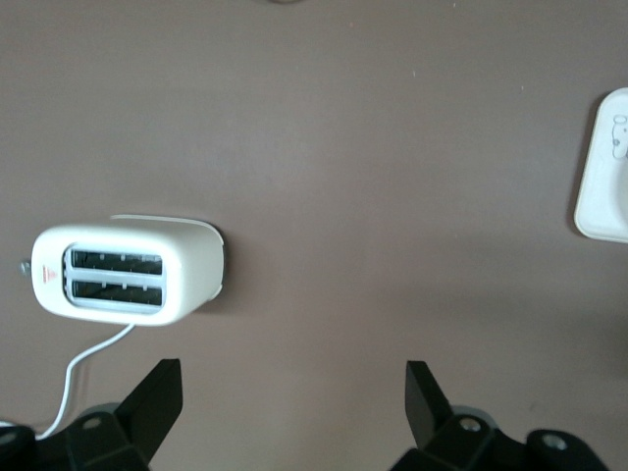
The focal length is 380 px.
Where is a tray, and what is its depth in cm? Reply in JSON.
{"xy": [603, 185], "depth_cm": 57.1}
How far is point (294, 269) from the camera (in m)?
0.638
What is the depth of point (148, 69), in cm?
62.2
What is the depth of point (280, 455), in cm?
68.3
